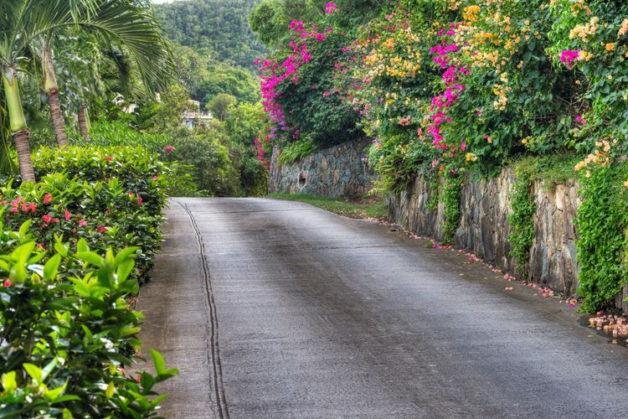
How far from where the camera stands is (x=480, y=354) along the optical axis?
668cm

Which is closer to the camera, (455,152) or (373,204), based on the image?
(455,152)

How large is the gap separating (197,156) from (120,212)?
2399 cm

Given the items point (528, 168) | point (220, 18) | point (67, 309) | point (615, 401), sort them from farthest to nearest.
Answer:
point (220, 18) > point (528, 168) > point (615, 401) > point (67, 309)

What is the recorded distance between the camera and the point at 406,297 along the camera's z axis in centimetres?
890

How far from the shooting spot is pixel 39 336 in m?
2.73

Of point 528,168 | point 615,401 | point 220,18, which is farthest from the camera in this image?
point 220,18

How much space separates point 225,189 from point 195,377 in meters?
29.8

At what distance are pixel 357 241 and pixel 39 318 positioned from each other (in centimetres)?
1050

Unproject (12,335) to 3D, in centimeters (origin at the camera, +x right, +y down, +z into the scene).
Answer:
(-109, 46, 270)

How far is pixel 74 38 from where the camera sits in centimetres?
1692

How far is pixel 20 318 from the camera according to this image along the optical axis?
269cm

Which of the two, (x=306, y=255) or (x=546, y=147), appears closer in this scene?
(x=546, y=147)

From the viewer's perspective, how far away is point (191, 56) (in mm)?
53719

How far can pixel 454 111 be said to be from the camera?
36.5ft

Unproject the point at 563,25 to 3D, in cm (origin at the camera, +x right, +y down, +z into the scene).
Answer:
(265, -195, 793)

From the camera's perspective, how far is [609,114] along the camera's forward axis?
301 inches

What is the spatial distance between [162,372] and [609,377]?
4.43 m

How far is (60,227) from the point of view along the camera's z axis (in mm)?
8711

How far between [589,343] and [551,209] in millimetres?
2445

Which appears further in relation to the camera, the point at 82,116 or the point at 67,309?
the point at 82,116

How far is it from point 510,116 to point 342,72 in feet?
36.5

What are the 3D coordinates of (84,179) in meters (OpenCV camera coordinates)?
(-3.40, -0.44, 11.10)
